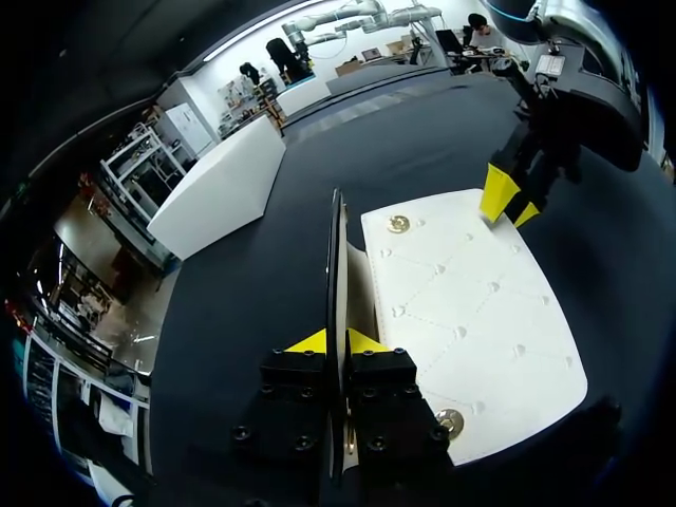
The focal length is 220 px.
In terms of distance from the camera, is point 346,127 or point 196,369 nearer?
point 196,369

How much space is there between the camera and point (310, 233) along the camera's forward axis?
1.113 feet

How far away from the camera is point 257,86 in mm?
3544

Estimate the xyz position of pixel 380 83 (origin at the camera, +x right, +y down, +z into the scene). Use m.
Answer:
(0.233, -0.906, 0.942)

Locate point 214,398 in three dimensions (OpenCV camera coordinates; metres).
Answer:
(-0.163, 0.195, 0.216)

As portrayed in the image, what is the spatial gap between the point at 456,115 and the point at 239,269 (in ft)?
1.923

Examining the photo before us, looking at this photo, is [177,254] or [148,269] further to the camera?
[148,269]

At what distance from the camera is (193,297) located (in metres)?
0.381

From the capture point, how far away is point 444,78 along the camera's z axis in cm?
68.1

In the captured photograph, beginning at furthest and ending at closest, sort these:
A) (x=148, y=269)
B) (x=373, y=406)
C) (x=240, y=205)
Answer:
(x=148, y=269)
(x=240, y=205)
(x=373, y=406)

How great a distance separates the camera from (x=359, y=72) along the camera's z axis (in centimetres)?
173.0

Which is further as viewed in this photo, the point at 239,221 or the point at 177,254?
the point at 177,254

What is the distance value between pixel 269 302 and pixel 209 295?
0.531 ft

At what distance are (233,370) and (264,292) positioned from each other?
119mm

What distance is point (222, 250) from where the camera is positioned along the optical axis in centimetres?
43.7

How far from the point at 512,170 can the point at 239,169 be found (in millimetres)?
444

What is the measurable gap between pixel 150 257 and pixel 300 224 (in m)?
3.446

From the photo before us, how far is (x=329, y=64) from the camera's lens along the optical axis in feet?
11.291

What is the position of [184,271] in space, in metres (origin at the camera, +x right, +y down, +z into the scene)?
(-0.390, 0.051, 0.472)

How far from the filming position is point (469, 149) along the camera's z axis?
1.028ft

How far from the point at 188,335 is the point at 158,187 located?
368.8 cm

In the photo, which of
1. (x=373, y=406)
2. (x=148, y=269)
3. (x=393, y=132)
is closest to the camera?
(x=373, y=406)

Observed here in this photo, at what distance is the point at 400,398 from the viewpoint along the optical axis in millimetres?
65
